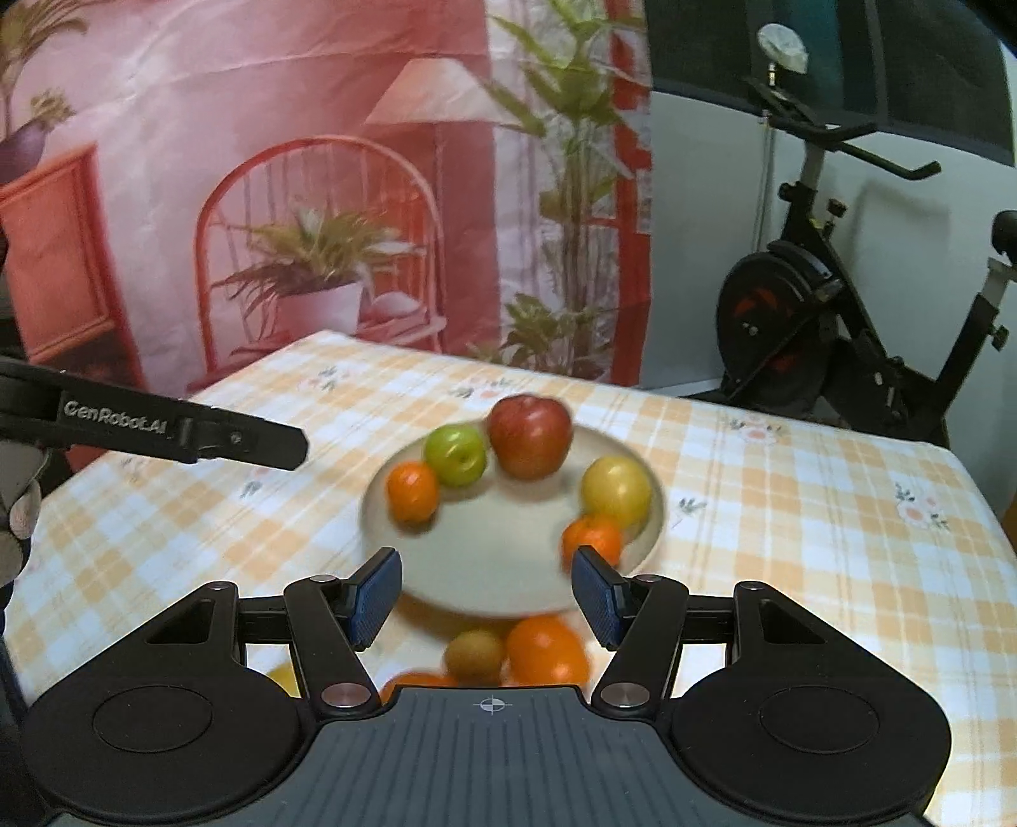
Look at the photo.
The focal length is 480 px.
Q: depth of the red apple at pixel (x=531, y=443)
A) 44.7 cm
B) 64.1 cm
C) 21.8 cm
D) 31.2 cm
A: D
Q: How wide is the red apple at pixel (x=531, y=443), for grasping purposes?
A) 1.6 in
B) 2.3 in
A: B
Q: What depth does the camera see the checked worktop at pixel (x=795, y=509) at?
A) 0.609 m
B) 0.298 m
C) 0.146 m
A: B
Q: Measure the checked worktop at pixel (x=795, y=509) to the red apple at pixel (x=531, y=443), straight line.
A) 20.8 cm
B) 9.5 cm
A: A
